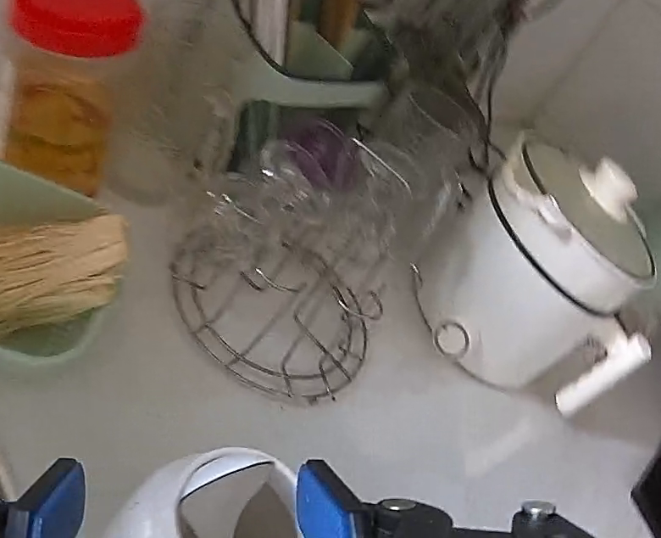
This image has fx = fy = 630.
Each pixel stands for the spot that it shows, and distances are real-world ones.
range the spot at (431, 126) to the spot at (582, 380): 284 mm
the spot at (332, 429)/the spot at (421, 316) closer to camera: The spot at (332, 429)
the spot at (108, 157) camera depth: 465 mm
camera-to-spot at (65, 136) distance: 399 mm
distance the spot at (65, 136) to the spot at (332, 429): 284 mm
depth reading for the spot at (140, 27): 396 mm
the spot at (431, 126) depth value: 537 mm
